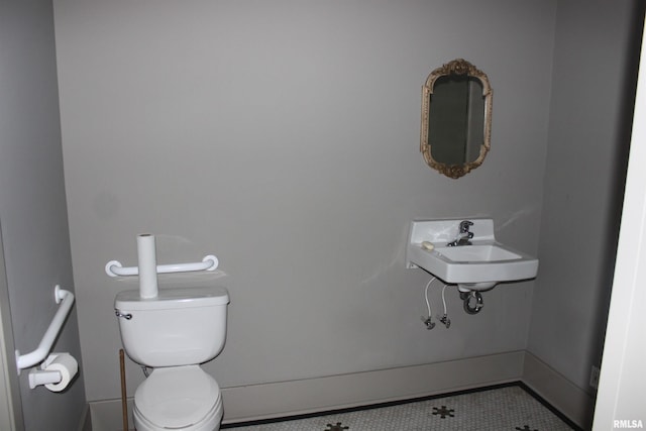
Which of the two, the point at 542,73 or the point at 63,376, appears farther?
the point at 542,73

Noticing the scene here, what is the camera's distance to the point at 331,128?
225 cm

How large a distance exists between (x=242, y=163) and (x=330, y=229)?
0.56 metres

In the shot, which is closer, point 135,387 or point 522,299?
point 135,387

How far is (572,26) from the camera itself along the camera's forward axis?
7.70 feet

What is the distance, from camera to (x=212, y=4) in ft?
6.67

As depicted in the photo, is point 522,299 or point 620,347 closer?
point 620,347

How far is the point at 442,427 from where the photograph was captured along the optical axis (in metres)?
2.34

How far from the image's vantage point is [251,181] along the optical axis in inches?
86.4

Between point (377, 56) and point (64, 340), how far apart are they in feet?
6.28

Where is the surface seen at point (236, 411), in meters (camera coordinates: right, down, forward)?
(-0.45, 1.03, 2.37)

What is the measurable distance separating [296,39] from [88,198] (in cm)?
121

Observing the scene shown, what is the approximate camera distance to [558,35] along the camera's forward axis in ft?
8.02

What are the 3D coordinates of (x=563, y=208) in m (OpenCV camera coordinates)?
(1.31, -0.04, 2.45)

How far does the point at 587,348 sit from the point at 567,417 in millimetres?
413

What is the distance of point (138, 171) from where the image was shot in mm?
2076

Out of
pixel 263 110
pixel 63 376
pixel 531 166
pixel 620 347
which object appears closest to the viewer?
pixel 620 347

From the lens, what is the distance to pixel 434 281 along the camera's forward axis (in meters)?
2.53

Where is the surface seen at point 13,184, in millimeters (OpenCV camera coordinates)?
(-935, -95, 1364)

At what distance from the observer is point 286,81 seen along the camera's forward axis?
2.16m

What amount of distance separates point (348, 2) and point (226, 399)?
6.83 feet

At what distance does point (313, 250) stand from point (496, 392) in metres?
1.41

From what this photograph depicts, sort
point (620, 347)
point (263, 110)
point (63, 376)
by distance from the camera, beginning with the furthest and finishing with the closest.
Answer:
point (263, 110) > point (63, 376) > point (620, 347)
